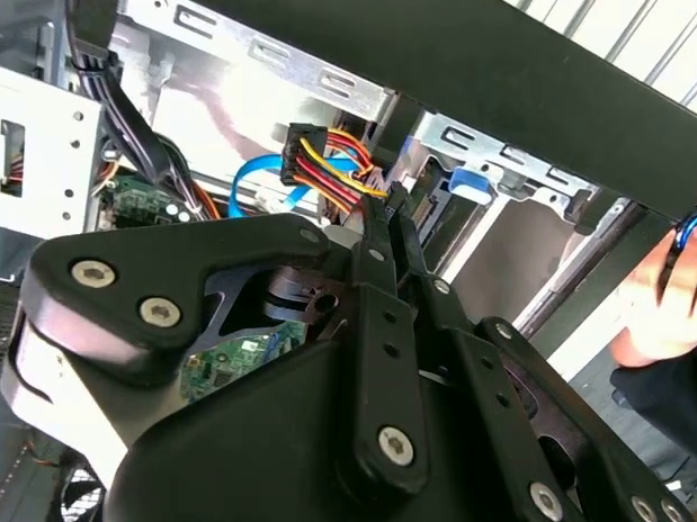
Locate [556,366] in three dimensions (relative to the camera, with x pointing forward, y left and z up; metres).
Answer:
(0.506, -0.237, -0.120)

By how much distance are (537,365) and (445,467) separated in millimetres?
51

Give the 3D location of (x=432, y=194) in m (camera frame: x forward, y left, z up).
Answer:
(0.186, -0.035, 0.028)

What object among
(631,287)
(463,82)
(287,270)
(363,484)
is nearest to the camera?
(363,484)

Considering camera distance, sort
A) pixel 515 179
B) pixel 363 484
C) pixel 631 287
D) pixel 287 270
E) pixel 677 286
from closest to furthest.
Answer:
1. pixel 363 484
2. pixel 287 270
3. pixel 515 179
4. pixel 677 286
5. pixel 631 287

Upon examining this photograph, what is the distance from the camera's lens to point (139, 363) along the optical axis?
0.068 meters

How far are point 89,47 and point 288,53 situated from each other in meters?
0.057

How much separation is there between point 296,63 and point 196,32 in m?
0.030

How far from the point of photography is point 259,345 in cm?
41.6

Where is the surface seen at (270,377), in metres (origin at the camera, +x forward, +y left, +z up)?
(0.077, 0.013, -0.020)

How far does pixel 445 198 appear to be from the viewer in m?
0.187

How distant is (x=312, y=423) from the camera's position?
0.072m

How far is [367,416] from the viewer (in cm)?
6.8

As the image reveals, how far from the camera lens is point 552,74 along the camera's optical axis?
140 millimetres

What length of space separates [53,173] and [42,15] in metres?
0.057

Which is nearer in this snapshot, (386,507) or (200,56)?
(386,507)

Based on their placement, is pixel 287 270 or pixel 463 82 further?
pixel 463 82

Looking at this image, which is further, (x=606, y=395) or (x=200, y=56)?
(x=606, y=395)

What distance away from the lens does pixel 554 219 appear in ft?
0.767

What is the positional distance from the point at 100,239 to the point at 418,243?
0.327 ft

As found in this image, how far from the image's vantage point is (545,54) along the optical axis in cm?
13.6

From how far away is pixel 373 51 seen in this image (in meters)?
0.132

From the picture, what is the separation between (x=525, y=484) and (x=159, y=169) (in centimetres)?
19.7
